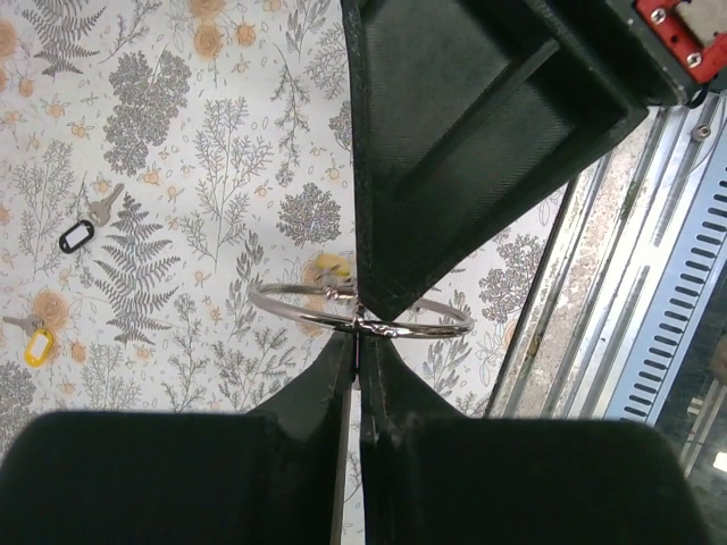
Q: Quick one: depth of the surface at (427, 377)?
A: 408 mm.
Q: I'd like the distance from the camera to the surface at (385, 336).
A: 128 mm.
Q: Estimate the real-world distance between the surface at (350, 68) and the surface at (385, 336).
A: 71 mm.
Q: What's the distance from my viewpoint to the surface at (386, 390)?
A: 88 mm.
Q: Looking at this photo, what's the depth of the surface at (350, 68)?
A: 93 mm.
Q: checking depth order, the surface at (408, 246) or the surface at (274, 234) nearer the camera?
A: The surface at (408, 246).
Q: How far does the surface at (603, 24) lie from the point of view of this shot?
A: 81 mm.
